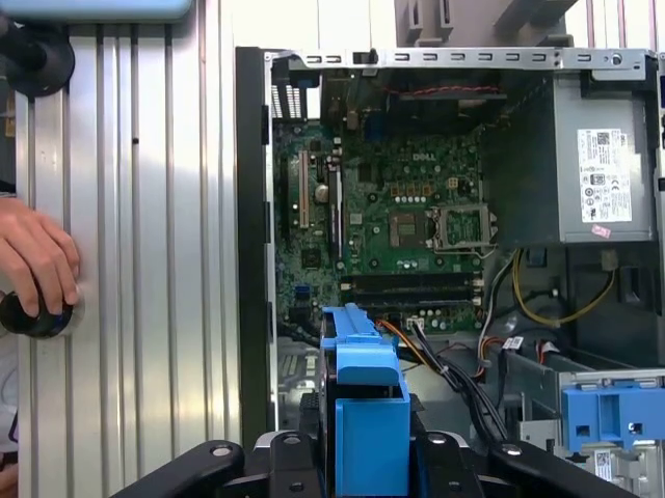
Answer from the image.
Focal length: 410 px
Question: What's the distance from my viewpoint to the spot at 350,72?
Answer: It's 0.329 metres away.

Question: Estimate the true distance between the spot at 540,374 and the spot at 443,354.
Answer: Close to 0.137 metres.

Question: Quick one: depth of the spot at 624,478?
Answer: Roughly 0.327 metres from the viewpoint.

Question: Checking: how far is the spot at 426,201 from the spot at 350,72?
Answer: Approximately 0.194 metres.

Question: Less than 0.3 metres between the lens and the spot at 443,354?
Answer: No.

